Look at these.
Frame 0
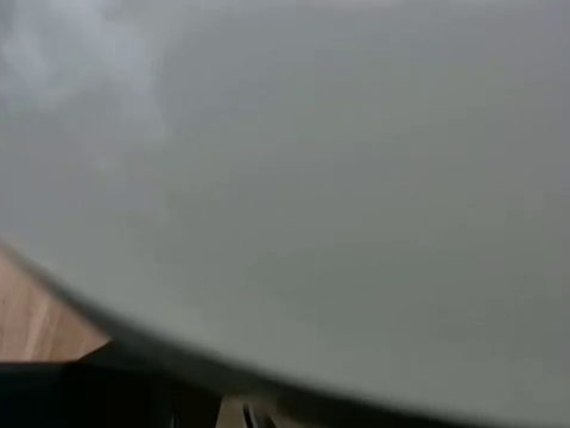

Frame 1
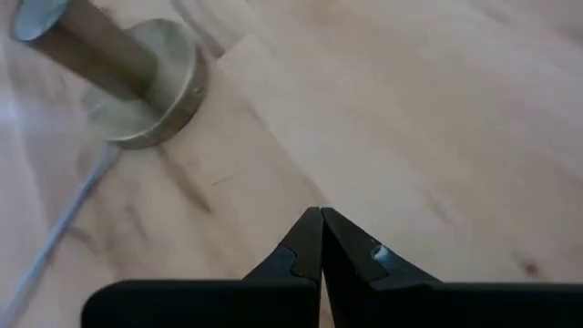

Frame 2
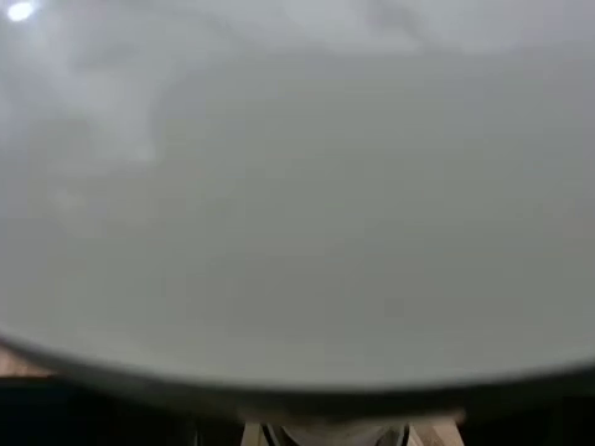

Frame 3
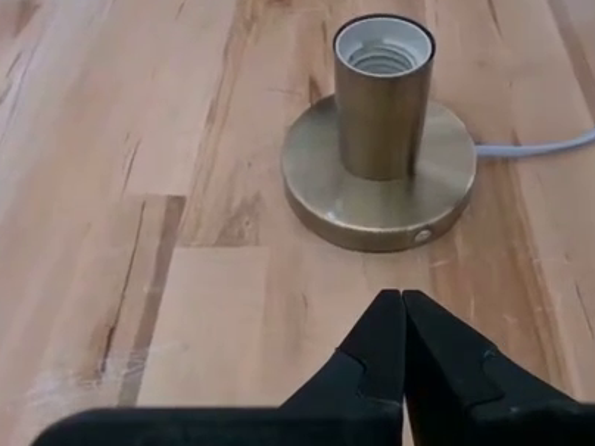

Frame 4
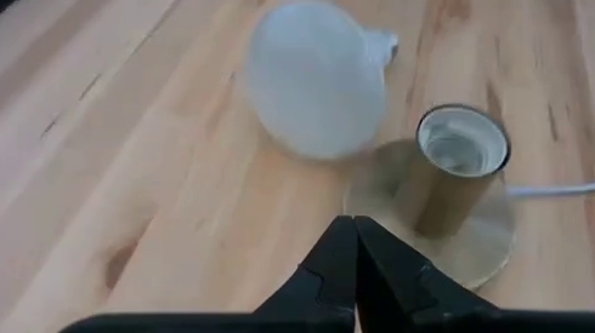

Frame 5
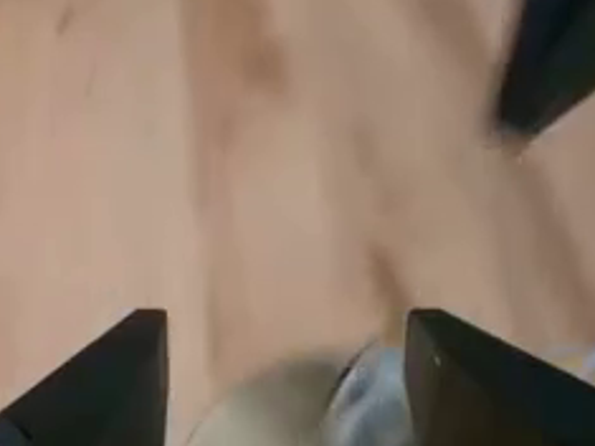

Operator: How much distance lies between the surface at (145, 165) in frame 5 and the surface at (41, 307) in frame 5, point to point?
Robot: I get 66 mm.
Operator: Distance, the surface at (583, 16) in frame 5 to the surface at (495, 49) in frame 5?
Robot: About 173 mm, straight-line.
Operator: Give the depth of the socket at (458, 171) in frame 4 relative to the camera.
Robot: Looks like 159 mm.
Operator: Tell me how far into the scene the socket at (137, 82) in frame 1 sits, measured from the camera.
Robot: About 191 mm from the camera.
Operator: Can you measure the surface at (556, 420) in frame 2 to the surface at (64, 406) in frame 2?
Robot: Around 64 mm.
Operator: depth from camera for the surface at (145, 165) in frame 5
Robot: Depth: 288 mm.
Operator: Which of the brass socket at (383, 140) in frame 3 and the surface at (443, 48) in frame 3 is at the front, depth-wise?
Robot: The brass socket at (383, 140) in frame 3.
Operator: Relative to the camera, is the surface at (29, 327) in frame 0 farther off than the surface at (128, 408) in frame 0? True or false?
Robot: True.
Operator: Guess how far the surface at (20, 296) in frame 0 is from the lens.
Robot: About 208 mm from the camera.
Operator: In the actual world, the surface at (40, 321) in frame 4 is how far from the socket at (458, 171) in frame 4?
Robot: Looks like 219 mm.
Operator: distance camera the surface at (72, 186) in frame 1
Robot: Around 214 mm.
